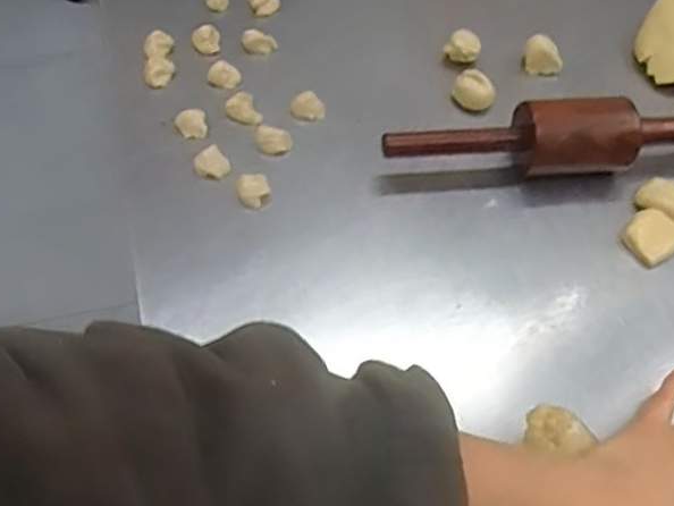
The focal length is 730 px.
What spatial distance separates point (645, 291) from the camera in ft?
1.767

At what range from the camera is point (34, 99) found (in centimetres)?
179.3

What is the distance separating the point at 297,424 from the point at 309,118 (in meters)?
0.391

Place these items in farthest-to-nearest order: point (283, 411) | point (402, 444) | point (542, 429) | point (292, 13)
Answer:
point (292, 13)
point (542, 429)
point (402, 444)
point (283, 411)

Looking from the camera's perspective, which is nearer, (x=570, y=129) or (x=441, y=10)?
(x=570, y=129)

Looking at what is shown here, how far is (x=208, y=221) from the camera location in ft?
1.852

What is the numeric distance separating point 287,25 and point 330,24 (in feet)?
0.157

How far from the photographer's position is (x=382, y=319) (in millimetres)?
511

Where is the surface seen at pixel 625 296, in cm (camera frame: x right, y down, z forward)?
(21.7, 3.3, 53.8)

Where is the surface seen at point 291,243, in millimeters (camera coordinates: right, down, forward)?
(-34, -7, 550)

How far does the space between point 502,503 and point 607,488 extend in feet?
0.216

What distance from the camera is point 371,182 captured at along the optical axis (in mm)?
586

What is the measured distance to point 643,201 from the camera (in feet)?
1.845

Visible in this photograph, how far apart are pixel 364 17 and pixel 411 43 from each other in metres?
0.059

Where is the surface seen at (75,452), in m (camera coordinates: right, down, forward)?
(-0.078, 0.059, 0.223)

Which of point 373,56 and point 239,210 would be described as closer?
point 239,210

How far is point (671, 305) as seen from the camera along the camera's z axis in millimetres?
533

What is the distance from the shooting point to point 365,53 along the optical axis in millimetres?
799

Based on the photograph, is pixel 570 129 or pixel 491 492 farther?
pixel 570 129

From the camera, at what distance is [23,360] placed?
9.70 inches

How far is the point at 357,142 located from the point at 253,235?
129 mm

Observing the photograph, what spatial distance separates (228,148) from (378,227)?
0.156 meters

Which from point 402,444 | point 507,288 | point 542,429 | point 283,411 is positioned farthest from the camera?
point 507,288
